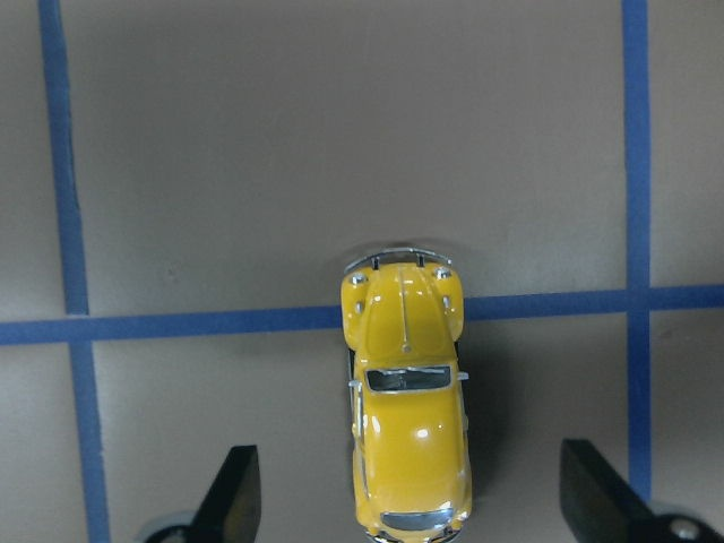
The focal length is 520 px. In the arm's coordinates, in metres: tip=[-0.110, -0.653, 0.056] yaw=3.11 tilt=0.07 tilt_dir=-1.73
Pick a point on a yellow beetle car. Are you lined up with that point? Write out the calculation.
Yellow beetle car: at (407, 419)
Spot straight below the gripper: (399, 430)
Offset right in the picture ≈ 0.003 m
Offset up in the picture ≈ 0.004 m
Picture right, in the arm's axes = (cos(yaw), sin(yaw)) = (cos(3.11), sin(3.11)) = (-1.000, 0.032)
Picture up, in the arm's axes = (-sin(yaw), cos(yaw)) = (-0.032, -1.000)
Move = offset right × picture right + offset up × picture up = 0.003 × (-1.000, 0.032) + 0.004 × (-0.032, -1.000) = (-0.003, -0.004) m
Goal = tip + move = (-0.110, -0.653) + (-0.003, -0.004) = (-0.113, -0.657) m
Distance to move = √((-0.003)² + (-0.004)²) = 0.005 m
Lined up (within 0.02 m)? 0.005 < 0.02, so yes
